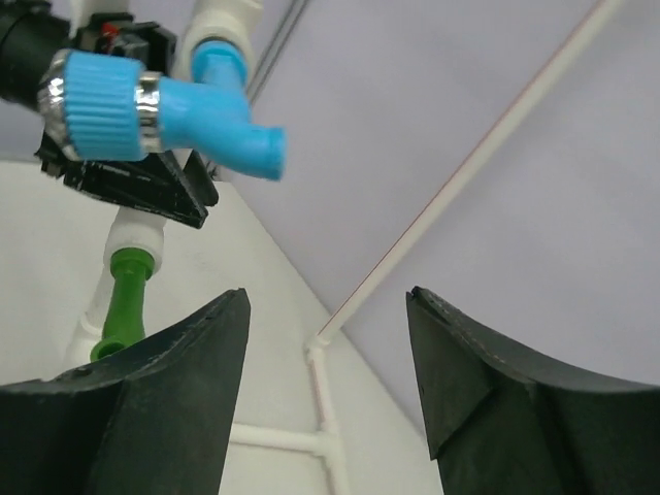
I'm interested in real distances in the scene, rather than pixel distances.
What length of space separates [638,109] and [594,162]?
83mm

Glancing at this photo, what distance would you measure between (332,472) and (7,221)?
59.9 cm

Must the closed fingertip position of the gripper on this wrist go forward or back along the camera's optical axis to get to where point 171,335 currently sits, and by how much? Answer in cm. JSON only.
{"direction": "back", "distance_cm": 5.2}

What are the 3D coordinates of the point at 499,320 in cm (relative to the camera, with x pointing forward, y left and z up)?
(68.4, -28.7, -11.5)

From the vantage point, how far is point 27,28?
225mm

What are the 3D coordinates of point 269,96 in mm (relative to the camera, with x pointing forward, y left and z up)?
(941, 144, 367)

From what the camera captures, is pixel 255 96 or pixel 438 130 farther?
pixel 255 96

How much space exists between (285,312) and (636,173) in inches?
24.20

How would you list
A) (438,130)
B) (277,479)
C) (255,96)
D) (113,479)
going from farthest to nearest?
(255,96), (438,130), (277,479), (113,479)

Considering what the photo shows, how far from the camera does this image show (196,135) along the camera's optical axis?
148mm

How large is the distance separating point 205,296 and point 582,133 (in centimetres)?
65.3

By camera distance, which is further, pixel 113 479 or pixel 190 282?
pixel 190 282

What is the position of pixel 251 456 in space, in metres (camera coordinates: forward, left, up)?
(0.538, 0.108, -0.274)

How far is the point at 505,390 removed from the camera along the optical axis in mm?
68

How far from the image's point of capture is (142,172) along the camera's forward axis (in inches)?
10.21

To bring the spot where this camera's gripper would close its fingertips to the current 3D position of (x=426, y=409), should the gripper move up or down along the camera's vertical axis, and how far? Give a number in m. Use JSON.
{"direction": "down", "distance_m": 0.031}

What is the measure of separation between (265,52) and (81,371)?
37.45 inches

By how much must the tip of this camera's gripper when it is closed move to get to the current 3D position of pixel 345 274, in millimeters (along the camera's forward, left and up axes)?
(709, -33, -29)

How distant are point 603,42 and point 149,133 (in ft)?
2.21

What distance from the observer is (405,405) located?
0.80 metres

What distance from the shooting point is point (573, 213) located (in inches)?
23.88

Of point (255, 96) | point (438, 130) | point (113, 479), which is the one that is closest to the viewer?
point (113, 479)

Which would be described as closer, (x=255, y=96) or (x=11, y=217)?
(x=11, y=217)

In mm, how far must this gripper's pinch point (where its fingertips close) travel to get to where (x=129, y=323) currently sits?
144

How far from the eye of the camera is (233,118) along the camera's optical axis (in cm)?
14.8

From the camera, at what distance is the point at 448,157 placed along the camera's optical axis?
28.01 inches

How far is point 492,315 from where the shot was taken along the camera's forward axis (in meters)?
0.69
